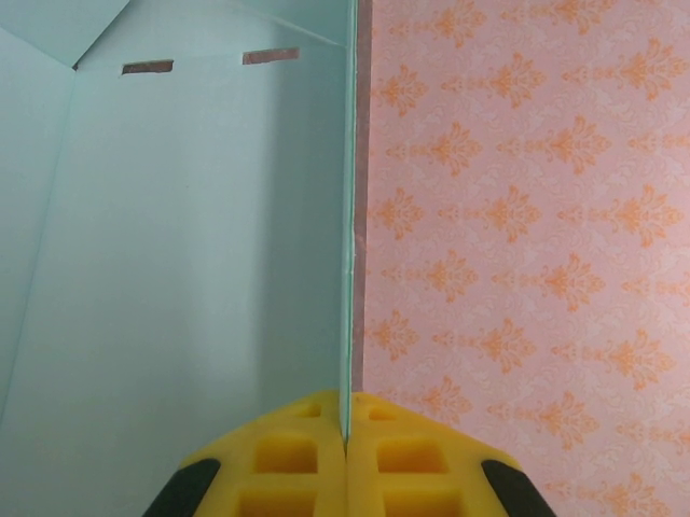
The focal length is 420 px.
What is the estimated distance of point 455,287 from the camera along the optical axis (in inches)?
18.53

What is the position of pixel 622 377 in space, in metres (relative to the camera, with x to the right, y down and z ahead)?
(0.273, 0.123, 0.417)

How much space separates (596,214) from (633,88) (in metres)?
0.13

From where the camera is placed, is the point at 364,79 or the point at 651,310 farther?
the point at 364,79

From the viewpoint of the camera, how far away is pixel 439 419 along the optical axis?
0.48m

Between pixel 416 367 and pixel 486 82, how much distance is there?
0.33 metres

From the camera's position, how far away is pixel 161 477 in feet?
0.35

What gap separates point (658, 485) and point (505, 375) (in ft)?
0.56

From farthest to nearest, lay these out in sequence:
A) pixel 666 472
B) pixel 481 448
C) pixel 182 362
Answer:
pixel 666 472 > pixel 182 362 > pixel 481 448

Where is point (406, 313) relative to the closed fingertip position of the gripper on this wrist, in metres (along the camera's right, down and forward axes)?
(0.066, 0.033, 0.395)

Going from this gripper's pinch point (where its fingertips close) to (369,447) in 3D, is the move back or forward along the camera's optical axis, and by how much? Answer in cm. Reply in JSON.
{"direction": "back", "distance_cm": 2.5}

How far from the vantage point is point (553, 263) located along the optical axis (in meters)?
0.44

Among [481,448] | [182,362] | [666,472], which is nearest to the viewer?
[481,448]

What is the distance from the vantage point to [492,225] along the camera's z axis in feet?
1.50

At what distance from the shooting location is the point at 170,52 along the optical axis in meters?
0.13

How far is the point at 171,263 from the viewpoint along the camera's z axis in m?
0.12

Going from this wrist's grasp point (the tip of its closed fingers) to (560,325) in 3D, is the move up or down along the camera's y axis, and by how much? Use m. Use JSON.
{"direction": "down", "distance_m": 0.039}

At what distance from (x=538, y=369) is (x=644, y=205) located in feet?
0.64

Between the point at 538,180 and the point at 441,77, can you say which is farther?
the point at 441,77

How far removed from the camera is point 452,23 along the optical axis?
47.0 cm

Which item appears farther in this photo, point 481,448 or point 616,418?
point 616,418

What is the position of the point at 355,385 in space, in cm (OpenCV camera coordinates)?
(0.7, 15.0, 48.5)

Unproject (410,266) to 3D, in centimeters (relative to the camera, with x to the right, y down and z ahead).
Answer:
(7.0, 1.3, 48.7)

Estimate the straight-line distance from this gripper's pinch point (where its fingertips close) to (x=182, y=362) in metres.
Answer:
0.05

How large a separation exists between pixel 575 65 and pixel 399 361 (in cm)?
37.0

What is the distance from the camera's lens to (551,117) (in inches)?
17.25

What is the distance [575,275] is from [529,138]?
0.15 metres
